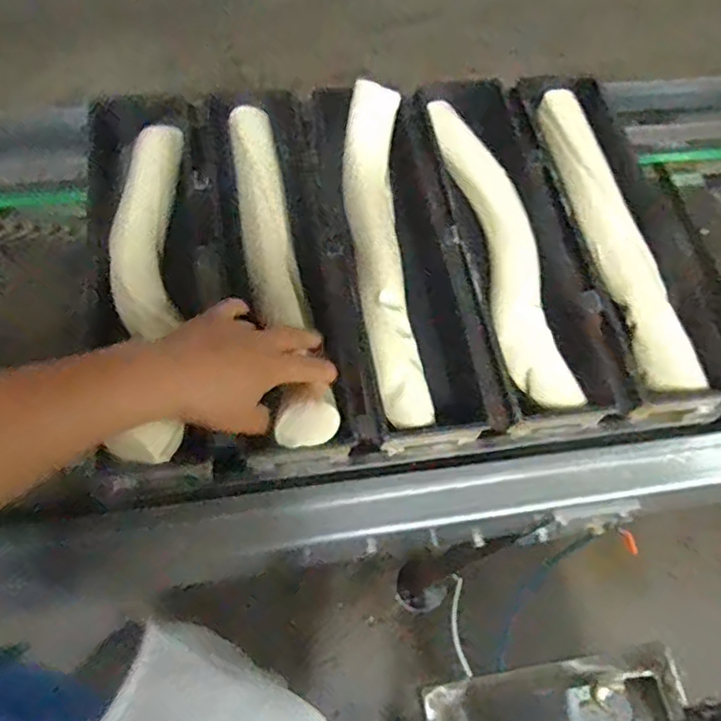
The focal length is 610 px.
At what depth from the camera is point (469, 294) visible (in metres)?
0.542

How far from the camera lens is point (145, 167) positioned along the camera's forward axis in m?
0.580

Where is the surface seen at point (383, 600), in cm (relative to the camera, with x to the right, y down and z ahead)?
(4.6, 49.7, 125.5)

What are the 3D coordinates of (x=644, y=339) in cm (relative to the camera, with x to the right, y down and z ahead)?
(25.8, -1.9, 57.0)

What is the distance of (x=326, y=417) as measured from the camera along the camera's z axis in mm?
465

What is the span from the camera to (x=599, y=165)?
0.666m

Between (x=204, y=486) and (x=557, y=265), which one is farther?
(x=557, y=265)

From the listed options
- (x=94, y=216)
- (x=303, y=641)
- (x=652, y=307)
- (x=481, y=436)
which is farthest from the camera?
(x=303, y=641)

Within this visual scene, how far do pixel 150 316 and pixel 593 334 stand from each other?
15.20 inches

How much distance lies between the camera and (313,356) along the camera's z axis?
1.636 feet

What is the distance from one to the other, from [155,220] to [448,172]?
11.46 inches

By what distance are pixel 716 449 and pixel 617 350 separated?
14.0 centimetres

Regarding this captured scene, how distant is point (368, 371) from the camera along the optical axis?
0.523 m

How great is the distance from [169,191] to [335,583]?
3.036 ft

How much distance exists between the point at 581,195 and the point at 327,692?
40.47 inches

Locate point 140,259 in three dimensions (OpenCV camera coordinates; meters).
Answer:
(-0.200, -0.091, 0.549)

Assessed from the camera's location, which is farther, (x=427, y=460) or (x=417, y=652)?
(x=417, y=652)

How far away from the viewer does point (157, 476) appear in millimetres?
453

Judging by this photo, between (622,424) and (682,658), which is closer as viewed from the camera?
(622,424)

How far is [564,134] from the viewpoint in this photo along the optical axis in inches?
26.80

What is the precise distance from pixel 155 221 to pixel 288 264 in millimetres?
133

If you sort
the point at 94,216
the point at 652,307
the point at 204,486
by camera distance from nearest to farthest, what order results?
the point at 204,486 < the point at 652,307 < the point at 94,216

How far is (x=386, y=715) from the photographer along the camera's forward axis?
117.6 cm
